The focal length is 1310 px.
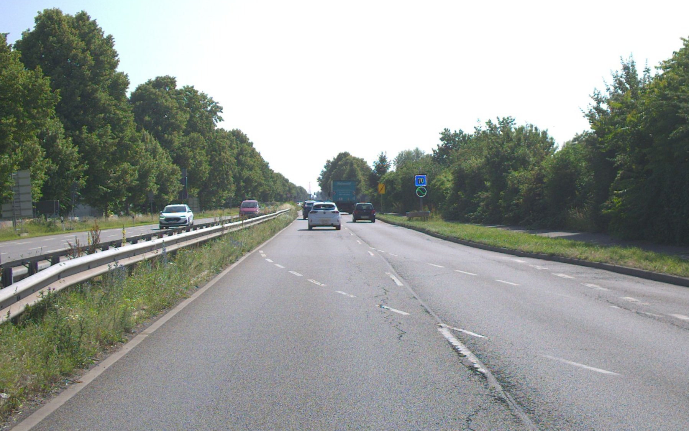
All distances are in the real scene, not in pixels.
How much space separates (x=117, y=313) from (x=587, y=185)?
149ft

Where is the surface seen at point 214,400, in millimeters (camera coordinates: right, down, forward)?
(-993, 1392, 9976)

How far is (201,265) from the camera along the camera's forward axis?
2358 centimetres

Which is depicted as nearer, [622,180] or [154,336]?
[154,336]

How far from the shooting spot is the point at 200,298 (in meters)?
19.7

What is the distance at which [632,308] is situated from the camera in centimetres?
1962

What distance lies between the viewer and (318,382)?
1098cm

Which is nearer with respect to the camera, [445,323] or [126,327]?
[126,327]

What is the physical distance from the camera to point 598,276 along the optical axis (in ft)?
88.3

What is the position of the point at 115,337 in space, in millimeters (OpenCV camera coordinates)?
(-2266, 1204, 13020)

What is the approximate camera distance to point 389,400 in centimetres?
1018

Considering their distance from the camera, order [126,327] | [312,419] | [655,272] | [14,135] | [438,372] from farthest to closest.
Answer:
[14,135]
[655,272]
[126,327]
[438,372]
[312,419]

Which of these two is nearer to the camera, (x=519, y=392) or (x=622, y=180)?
(x=519, y=392)

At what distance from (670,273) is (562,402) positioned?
55.7ft

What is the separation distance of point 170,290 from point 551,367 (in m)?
7.17

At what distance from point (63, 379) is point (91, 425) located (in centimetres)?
175

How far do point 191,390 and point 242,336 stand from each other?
404cm

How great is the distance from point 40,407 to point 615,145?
37.8 metres

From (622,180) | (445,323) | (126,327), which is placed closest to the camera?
(126,327)

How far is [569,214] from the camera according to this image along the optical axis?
58333 mm

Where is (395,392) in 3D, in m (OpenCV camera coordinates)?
(0.41, 1.40, 10.50)

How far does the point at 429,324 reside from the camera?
16.2m

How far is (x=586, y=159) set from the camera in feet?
193
